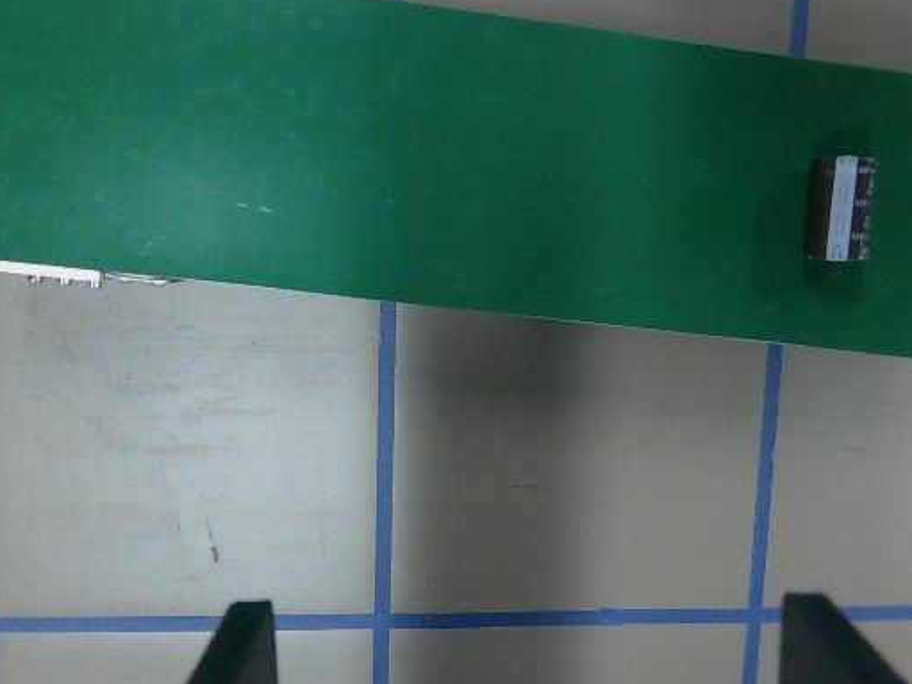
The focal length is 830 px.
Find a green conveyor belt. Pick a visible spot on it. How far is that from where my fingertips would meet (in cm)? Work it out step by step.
Where the fingertips would meet: at (520, 615), depth ≈ 16.0 cm
Green conveyor belt: at (159, 120), depth ≈ 40.9 cm
Forward = object depth − fingertip depth = 40.9 − 16.0 = 24.9 cm
Right of the fingertips ≈ -16.0 cm
Down from the fingertips ≈ -15.5 cm
Distance = √(forward² + right² + down²) = √(24.9² + (-16.0)² + (-15.5)²) = 33.4 cm
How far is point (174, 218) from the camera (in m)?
0.414
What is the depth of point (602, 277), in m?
0.434
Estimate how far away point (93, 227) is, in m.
0.411
